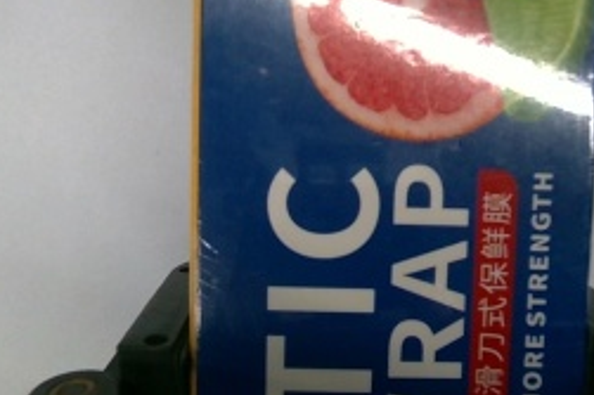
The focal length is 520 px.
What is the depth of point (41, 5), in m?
0.12
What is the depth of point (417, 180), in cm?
6.0
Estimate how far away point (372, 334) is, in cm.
6.1
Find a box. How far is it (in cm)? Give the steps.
Position in the image: (396, 169)
Edges: (195, 253), (588, 253)
Span in pixels = 588 - 195 = 393 px
Actual span ≈ 4.6 cm
Distance from the camera = focal length * actual span / span in pixels = 520 * 4.6 / 393 = 6.1 cm
